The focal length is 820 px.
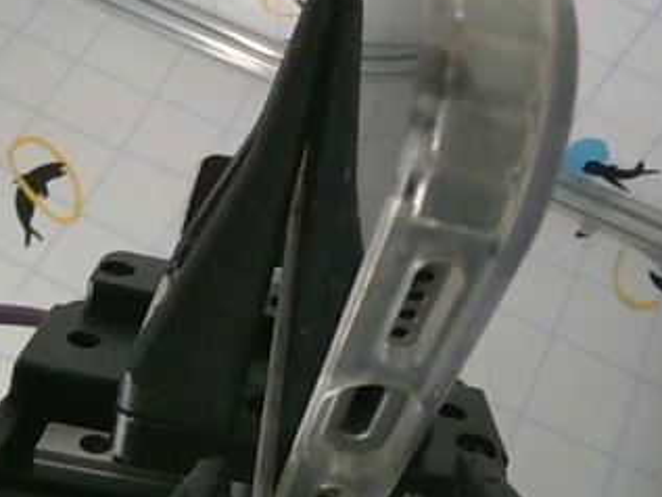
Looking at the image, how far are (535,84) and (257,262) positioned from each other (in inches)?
3.46

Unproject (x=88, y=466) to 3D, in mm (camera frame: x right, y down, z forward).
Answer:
(-44, 39, 149)

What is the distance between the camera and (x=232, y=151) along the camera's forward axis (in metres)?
0.878

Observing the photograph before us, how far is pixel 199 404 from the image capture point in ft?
0.455

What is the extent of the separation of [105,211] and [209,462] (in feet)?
2.594

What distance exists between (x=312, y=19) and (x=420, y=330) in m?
0.087

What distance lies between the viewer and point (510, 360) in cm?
82.6

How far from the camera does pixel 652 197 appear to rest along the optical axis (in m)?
0.848

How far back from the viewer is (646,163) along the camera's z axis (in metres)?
0.803

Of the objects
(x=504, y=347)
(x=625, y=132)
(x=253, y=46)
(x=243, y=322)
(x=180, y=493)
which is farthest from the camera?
(x=253, y=46)

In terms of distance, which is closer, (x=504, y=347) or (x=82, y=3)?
(x=504, y=347)

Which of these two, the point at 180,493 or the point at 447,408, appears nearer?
the point at 180,493

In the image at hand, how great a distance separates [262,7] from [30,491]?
76.4 cm

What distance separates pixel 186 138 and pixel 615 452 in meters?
0.539

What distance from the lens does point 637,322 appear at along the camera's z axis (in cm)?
84.9

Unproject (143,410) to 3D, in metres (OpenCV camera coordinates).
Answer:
(-0.032, 0.027, 0.139)

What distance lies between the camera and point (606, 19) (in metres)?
0.661

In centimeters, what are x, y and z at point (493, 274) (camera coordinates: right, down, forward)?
(1.2, 0.2, 6.2)

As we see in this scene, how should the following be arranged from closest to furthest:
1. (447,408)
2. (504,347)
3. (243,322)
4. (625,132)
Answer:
(243,322)
(447,408)
(625,132)
(504,347)

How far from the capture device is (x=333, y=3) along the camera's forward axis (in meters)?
0.143

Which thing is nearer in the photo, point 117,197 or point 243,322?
point 243,322

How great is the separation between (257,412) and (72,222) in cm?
74.1

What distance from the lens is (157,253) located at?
2.738ft
